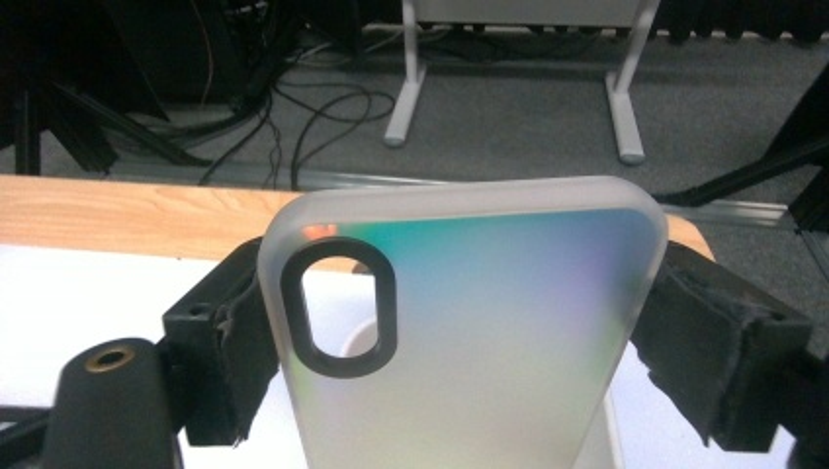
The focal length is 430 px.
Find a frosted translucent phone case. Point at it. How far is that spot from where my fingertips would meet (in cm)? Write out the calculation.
Where the fingertips would meet: at (447, 266), depth ≈ 11.2 cm
Frosted translucent phone case: at (513, 264), depth ≈ 7.2 cm
Forward = object depth - fingertip depth = 7.2 - 11.2 = -4.0 cm
Right of the fingertips ≈ 0.8 cm
Down from the fingertips ≈ -0.3 cm
Straight-line distance = √(forward² + right² + down²) = √((-4.0)² + 0.8² + (-0.3)²) = 4.1 cm
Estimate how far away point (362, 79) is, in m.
1.67
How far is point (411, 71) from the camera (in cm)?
154.6
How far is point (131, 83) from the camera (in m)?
1.27
